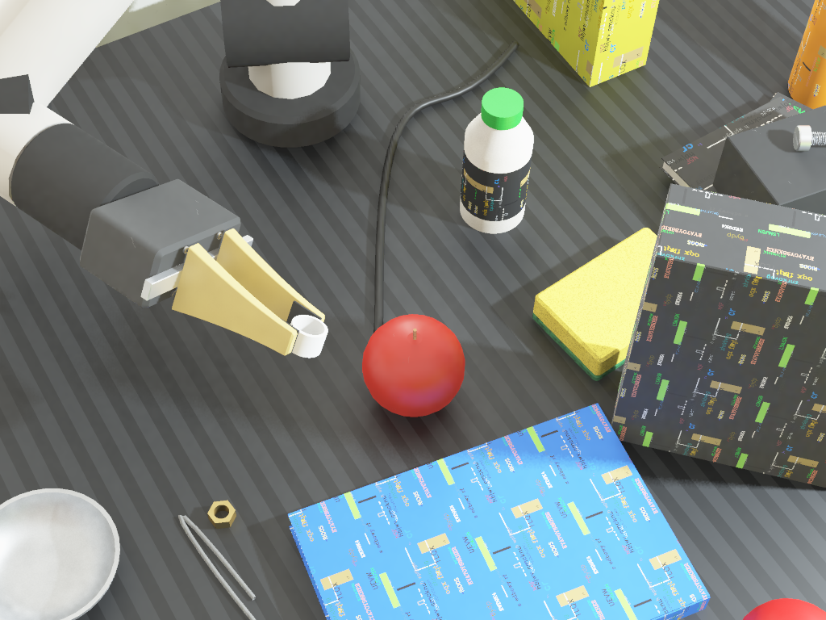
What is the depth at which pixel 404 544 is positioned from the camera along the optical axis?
89.5 cm

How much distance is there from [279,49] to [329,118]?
0.260 feet

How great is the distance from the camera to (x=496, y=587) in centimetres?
87.9

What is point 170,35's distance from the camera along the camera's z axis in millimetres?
1196

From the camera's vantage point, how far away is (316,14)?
1.033 metres

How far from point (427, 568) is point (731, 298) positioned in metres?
0.258

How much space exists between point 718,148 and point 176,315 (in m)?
0.445

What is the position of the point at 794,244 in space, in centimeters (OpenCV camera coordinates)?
(22.2, -3.8, 80.7)

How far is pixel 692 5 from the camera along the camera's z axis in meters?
1.232

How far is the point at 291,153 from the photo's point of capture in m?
1.117

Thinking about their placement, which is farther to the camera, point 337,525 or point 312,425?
point 312,425

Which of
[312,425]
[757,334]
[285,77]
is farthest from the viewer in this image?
[285,77]

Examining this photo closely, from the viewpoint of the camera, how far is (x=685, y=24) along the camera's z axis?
3.991ft

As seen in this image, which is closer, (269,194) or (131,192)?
(131,192)

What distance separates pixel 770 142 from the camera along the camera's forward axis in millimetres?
1029

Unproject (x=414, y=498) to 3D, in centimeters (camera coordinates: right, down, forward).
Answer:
(0.1, 12.5, 91.5)

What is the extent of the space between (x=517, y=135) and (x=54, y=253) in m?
0.362
